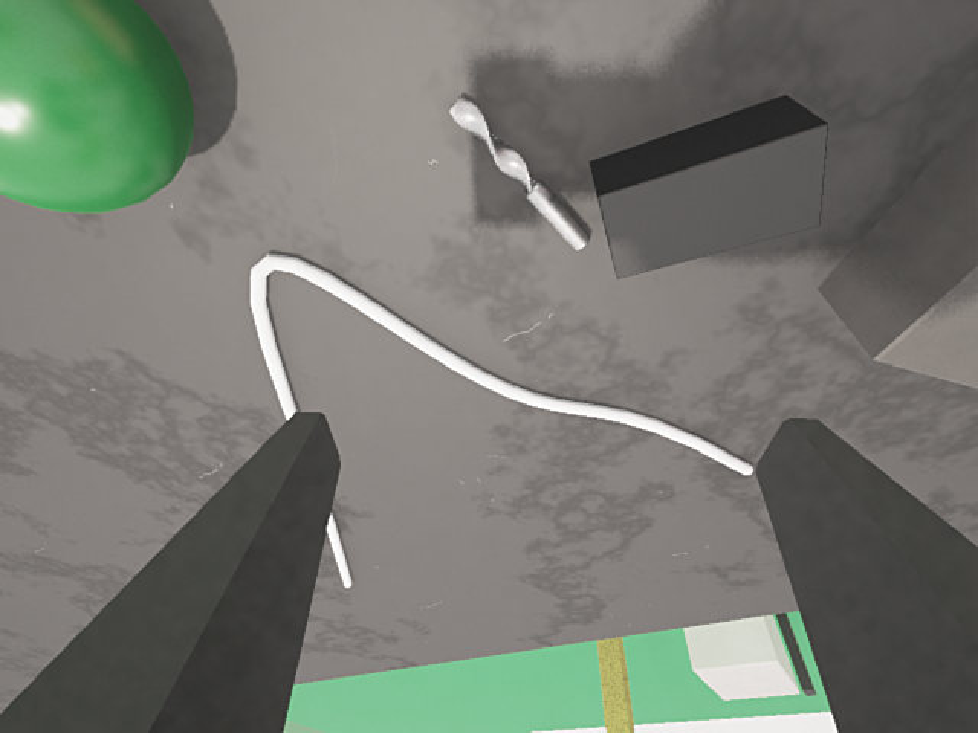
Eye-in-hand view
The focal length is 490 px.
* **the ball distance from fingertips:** 0.140 m
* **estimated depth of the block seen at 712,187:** 0.151 m
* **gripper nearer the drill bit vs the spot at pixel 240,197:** The drill bit
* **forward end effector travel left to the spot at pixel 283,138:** 0.124 m
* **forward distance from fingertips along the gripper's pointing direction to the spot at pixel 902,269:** 0.090 m
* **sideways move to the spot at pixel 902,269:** Right 0.132 m
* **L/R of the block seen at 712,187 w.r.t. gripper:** Right
